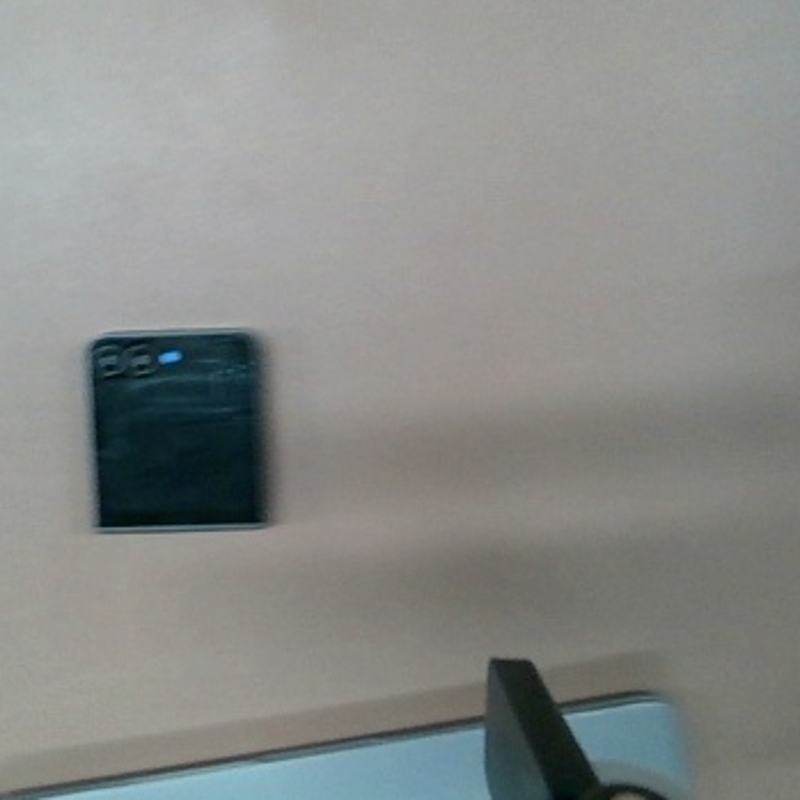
> does the flip phone fall within 13 cm of gripper tips
1. No
2. Yes
1.
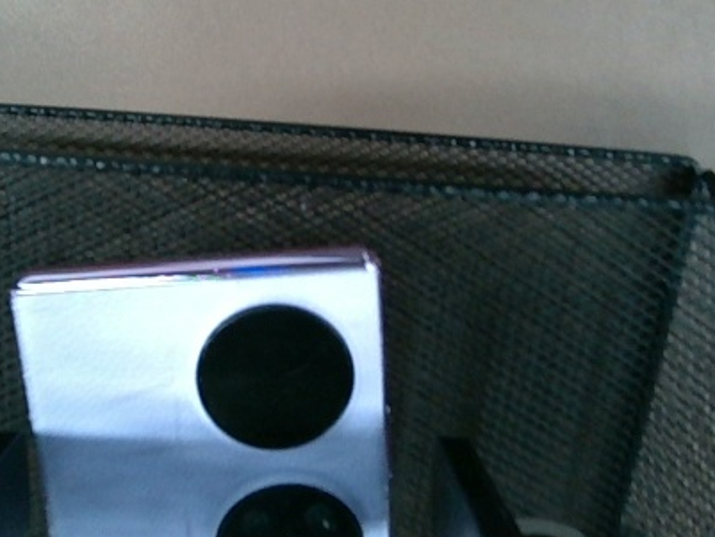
> does the white-lilac phone fall within 0.9 cm of gripper tips
1. Yes
2. No
2.
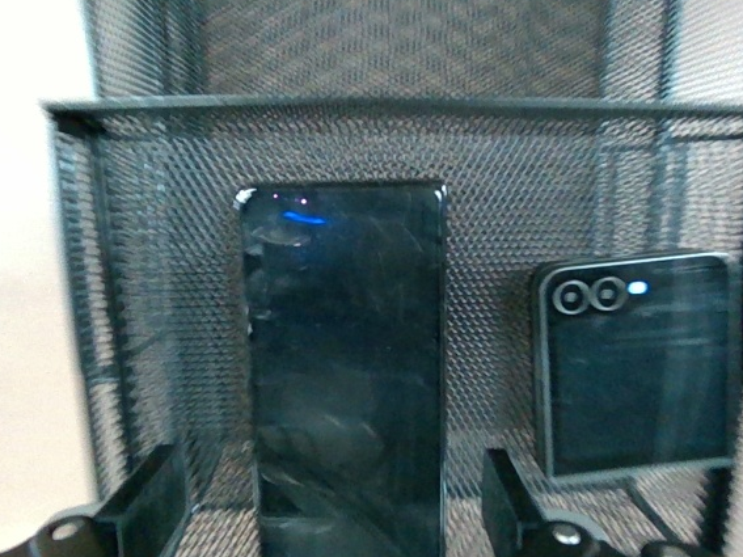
> does the black flip phone located at 636,367 fall within 20 cm of gripper tips
1. Yes
2. No
1.
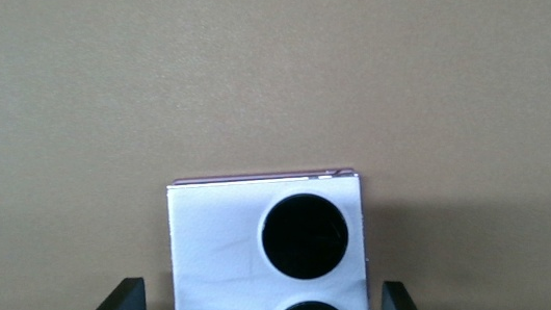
> does the white-lilac phone located at 267,283 fall within 5 cm of gripper tips
1. Yes
2. No
1.
